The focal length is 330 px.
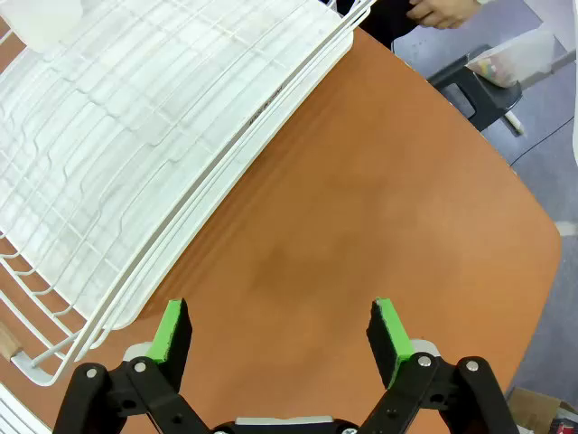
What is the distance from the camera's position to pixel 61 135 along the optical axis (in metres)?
0.280

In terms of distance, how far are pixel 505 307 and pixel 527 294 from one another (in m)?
0.052

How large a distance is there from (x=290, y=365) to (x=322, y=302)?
70mm

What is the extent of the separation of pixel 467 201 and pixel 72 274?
0.438 m

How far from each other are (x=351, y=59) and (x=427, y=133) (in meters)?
0.124

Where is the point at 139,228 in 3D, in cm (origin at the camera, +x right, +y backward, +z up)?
(-13.7, -27.7, -0.4)

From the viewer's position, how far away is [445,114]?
1.171 feet

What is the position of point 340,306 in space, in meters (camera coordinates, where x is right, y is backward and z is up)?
(0.051, -0.313, -0.082)

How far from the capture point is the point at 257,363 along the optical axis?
29.2 centimetres

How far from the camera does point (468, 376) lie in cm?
8.5

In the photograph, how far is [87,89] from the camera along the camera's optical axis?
0.289 metres

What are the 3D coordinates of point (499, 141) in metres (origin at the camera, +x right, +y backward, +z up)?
(0.941, -1.219, 0.368)

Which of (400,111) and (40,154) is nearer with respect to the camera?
(40,154)

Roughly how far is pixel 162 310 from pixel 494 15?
2349 millimetres

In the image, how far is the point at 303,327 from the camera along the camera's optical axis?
0.999 feet

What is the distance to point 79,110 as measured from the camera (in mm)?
285

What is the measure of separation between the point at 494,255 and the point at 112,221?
43.3cm

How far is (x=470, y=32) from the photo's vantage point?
136.5cm

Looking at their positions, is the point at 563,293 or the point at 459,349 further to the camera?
the point at 563,293

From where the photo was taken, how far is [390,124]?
0.345 meters

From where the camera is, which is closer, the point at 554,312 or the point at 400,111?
the point at 400,111
